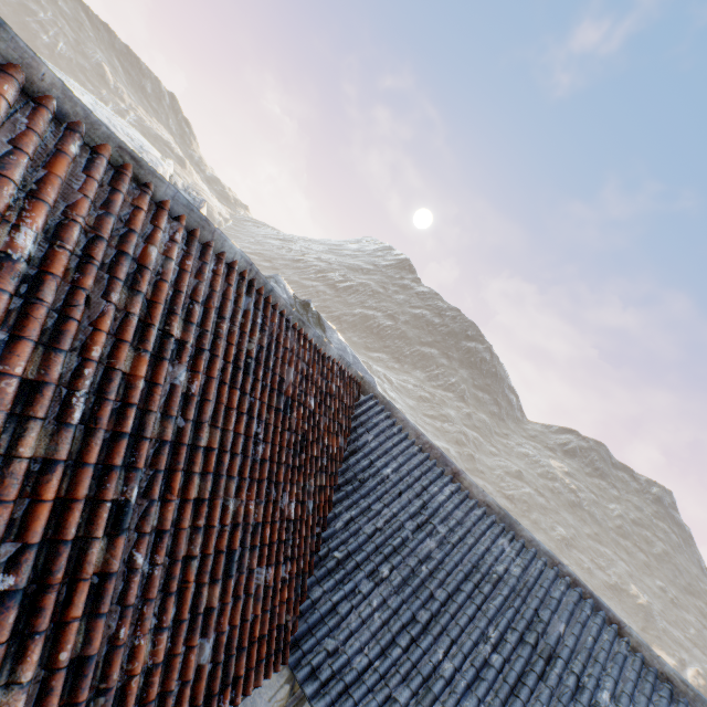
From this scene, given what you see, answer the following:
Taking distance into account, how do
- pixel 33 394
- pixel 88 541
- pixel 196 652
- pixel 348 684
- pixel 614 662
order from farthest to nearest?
1. pixel 614 662
2. pixel 348 684
3. pixel 196 652
4. pixel 88 541
5. pixel 33 394

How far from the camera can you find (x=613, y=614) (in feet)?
17.0

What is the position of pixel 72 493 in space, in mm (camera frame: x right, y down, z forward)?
(-1743, 866, 2191)

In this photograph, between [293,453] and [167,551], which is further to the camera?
[293,453]

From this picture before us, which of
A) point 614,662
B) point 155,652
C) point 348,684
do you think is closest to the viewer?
point 155,652

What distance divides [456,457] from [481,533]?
55751mm

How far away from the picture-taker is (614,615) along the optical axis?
5.16m

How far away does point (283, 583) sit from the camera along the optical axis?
14.0 ft

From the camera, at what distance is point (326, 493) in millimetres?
5641

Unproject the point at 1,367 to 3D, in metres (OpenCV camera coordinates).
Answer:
(-1.93, 0.08, 1.93)

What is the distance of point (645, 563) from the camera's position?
70500 mm

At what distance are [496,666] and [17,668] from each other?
199 inches

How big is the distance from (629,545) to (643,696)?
93.8 m

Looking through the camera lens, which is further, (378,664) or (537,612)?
(537,612)

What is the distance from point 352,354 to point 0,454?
23.0 m

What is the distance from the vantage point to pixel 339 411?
6.50m

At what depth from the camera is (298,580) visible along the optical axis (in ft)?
15.1

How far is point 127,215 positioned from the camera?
2.77 metres

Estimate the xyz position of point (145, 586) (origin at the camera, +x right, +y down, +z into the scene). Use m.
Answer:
(-1.53, 1.71, 2.60)

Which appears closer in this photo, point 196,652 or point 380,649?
point 196,652

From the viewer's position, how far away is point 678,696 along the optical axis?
4664 millimetres

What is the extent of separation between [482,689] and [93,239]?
20.6ft

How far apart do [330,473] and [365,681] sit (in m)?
2.60
